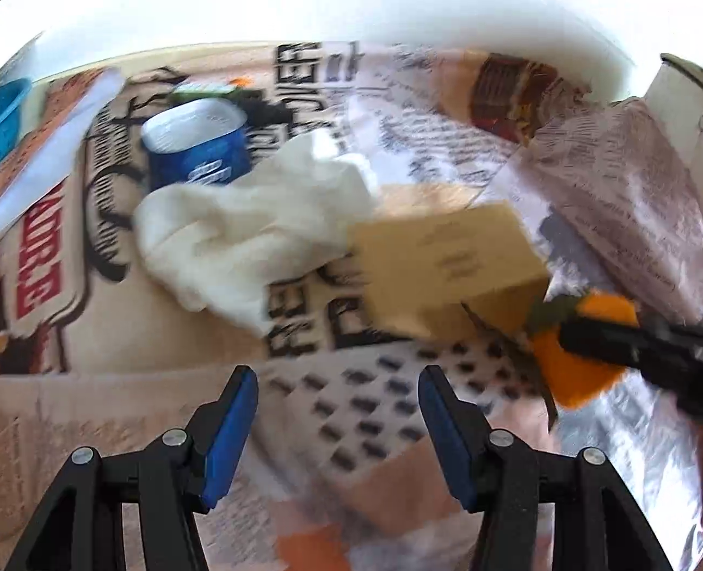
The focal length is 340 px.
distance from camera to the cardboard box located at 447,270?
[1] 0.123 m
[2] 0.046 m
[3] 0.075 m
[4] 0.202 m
[1]

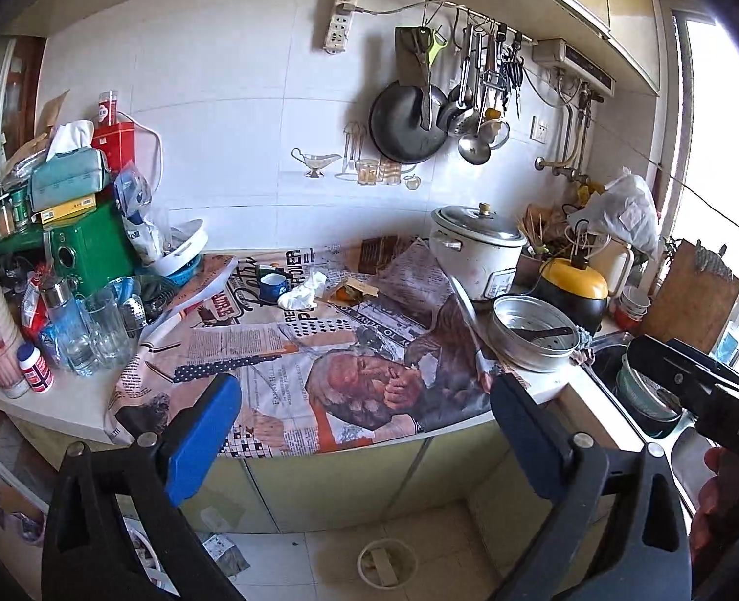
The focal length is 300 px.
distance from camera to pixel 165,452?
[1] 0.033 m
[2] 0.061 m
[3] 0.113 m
[2]

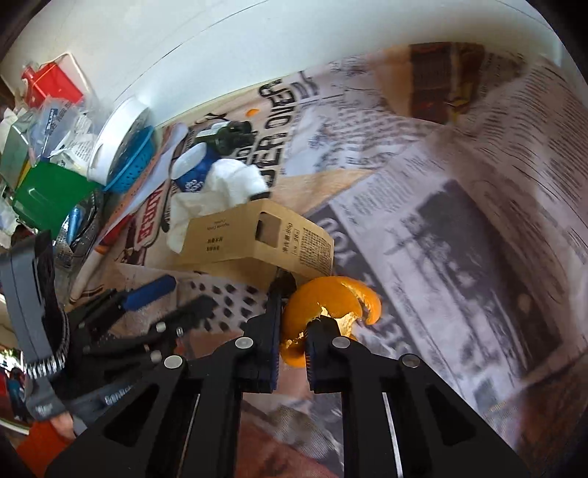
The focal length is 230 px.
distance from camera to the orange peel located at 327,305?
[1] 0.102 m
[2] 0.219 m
[1]

